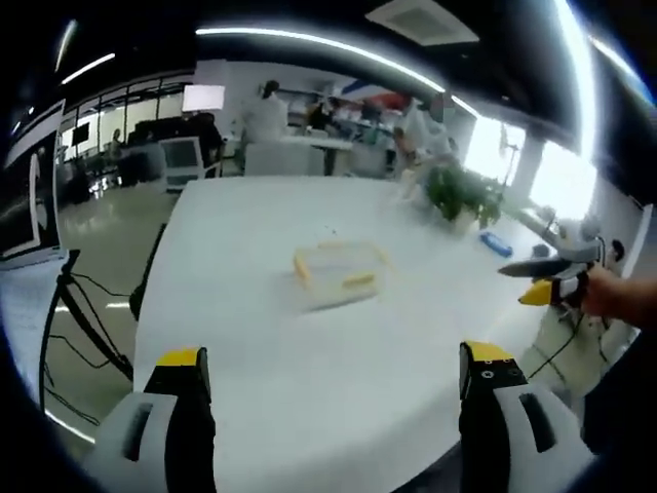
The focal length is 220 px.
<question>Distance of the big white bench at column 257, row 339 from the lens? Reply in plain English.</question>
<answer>The z-distance from the camera to the big white bench at column 257, row 339 is 12.0 in.</answer>
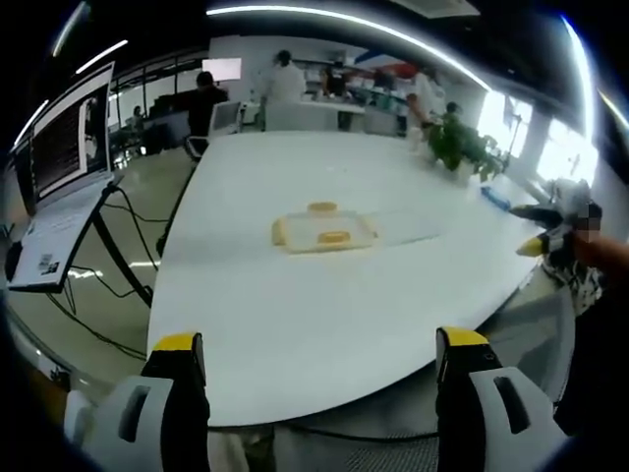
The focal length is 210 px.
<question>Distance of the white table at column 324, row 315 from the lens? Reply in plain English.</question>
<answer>The z-distance from the camera to the white table at column 324, row 315 is 10.9 in.</answer>
